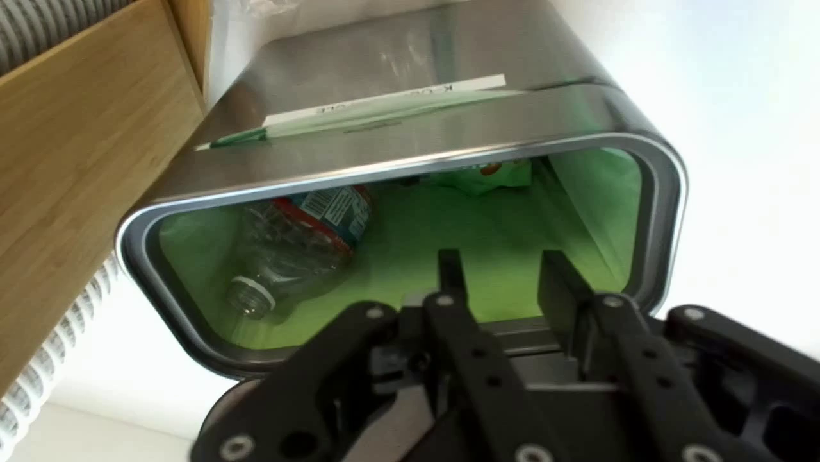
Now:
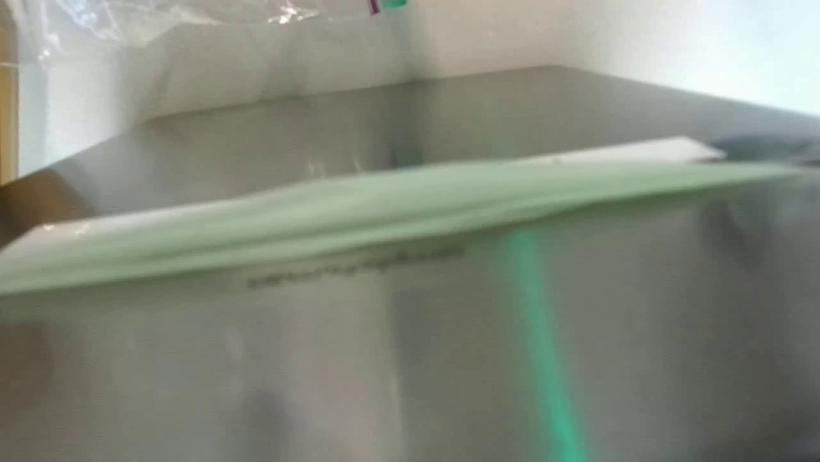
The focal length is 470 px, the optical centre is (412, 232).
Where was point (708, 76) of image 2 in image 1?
[647, 30]
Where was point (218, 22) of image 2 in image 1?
out of view
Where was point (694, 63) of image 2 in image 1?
[637, 20]
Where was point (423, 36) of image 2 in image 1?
out of view
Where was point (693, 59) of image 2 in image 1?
[637, 18]
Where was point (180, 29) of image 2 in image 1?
out of view
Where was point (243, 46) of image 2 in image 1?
out of view
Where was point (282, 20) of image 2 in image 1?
out of view
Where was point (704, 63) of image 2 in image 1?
[644, 20]
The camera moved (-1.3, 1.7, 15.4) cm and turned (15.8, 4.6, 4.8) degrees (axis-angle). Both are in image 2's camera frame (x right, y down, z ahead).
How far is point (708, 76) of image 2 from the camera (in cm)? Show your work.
Match in image 1: (647, 30)
Lens distortion: small
Without the rotation = (647, 30) rotated by (-15.8, -4.6, -4.8) degrees = (575, 159)
Shift in x = 575 − 708 = -133 px
Pixels from centre = 575 − 412 = 163 px
Depth = (focal length × move right − pixels from centre × move ahead) ÷ shift = (470 × (-1.3) − 163 × 15.4) ÷ (-133) = (-611 − 2510.2) ÷ (-133) = -3121.2 ÷ (-133) = 23.5 cm
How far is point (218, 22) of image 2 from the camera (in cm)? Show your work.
Match in image 1: out of view, so can't triangulate
Depth by eye ≈ 18.3 cm
